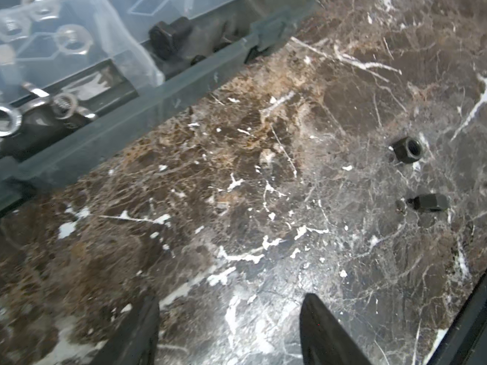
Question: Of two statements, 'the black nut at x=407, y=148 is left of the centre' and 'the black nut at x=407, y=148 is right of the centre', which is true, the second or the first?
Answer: The second

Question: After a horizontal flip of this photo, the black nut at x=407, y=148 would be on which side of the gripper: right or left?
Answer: Left

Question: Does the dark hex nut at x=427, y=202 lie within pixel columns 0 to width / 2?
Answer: No

